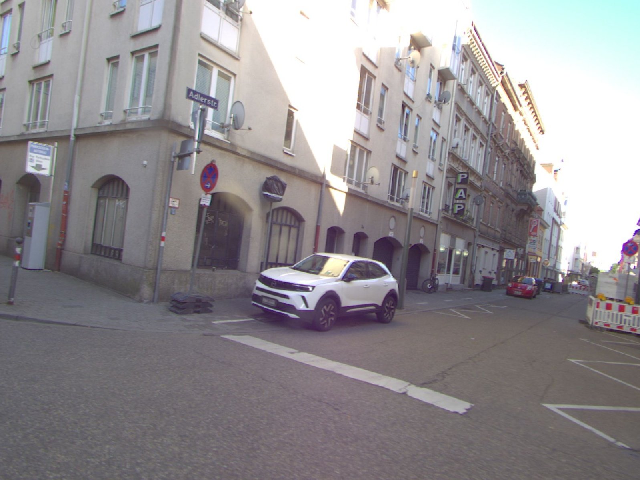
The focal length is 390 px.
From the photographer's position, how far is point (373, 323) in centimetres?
998

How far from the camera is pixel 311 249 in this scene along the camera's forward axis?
492 inches

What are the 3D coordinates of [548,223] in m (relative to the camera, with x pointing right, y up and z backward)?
(32.45, 2.21, -55.45)

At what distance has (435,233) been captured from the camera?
21.1 meters

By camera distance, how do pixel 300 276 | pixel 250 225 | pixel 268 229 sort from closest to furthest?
pixel 300 276 → pixel 250 225 → pixel 268 229

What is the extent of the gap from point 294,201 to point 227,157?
106 inches

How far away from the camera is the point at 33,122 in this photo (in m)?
11.8

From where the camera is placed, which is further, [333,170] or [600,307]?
[600,307]

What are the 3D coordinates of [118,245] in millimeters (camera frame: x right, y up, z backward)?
(-4731, -124, -9380)

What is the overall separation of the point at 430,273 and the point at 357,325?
1255cm

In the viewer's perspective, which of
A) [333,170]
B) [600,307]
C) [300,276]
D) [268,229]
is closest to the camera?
[300,276]

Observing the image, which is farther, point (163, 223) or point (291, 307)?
point (163, 223)

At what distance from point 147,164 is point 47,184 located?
13.5 ft

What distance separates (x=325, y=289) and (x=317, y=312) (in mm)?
463

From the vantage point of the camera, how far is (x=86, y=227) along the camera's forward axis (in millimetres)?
9839

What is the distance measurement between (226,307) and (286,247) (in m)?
3.35

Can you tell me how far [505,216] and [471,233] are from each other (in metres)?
10.5

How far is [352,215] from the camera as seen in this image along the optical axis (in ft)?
47.0

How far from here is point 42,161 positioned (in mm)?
10223

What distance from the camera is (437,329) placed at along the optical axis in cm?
1010

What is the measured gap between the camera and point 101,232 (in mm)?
9733

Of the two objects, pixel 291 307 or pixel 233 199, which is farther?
pixel 233 199

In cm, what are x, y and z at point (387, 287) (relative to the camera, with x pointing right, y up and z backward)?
(169, -114, -978)
